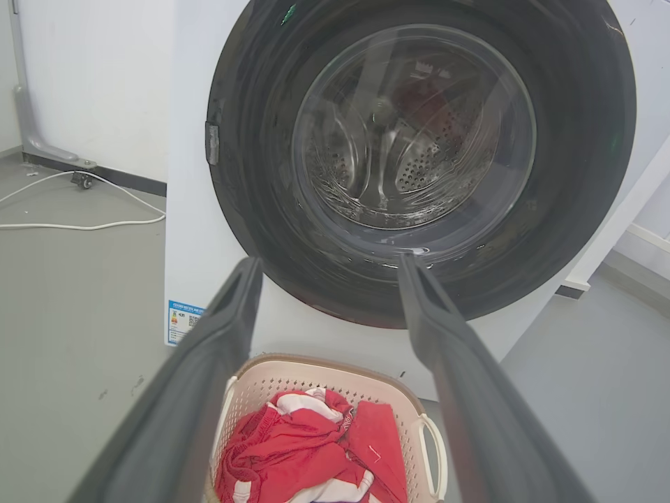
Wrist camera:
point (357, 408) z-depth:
23.2 inches.
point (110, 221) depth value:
38.2 inches.
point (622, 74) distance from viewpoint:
12.7 inches.
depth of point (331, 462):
19.3 inches.
